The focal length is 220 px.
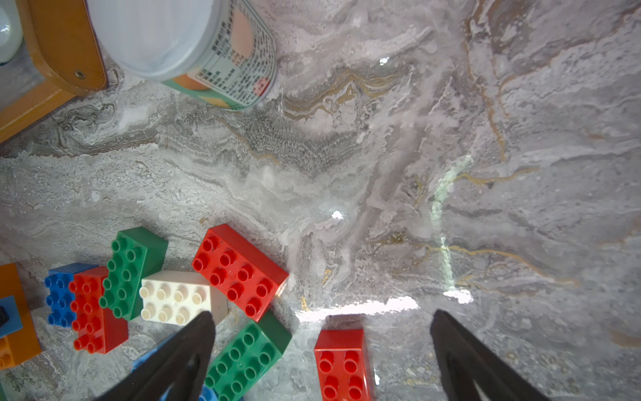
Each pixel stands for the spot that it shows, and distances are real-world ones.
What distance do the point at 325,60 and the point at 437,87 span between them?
7.4 centimetres

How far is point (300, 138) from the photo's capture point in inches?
6.28

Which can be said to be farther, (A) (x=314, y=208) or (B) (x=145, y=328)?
(B) (x=145, y=328)

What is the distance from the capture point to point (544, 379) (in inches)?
5.25

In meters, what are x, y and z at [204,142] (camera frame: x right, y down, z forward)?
(-0.092, -0.040, 0.179)

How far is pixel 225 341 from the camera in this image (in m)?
0.186

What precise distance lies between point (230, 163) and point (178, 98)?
6.9 cm

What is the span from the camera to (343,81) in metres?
0.150

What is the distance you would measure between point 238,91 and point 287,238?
0.319 ft

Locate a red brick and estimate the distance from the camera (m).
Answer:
(341,365), 0.144 m

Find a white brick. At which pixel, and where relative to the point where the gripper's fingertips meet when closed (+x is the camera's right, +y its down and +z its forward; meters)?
(175,298), offset (-0.109, 0.020, 0.072)

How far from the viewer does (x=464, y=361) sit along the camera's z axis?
0.243 feet

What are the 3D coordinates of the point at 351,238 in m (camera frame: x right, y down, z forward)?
(0.021, 0.027, 0.156)

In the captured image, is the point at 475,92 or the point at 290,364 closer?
the point at 475,92

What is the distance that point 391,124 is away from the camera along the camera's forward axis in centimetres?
14.5

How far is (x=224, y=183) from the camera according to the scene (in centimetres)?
17.7

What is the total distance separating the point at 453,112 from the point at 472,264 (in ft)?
0.287

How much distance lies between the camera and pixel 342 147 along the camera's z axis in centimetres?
15.3

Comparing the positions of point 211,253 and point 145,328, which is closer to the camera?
point 211,253
